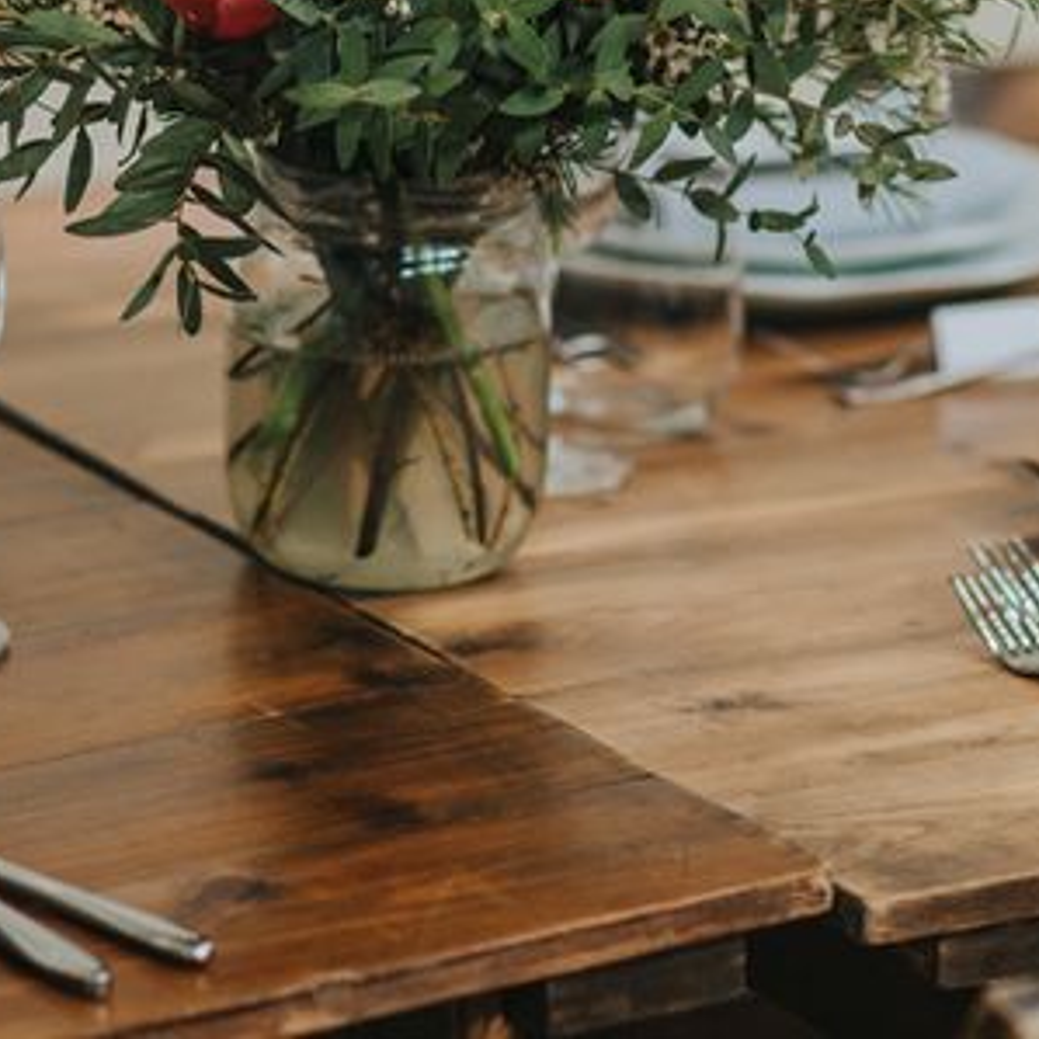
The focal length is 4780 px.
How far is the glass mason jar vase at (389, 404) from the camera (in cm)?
171.4
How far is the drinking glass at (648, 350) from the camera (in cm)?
194.1
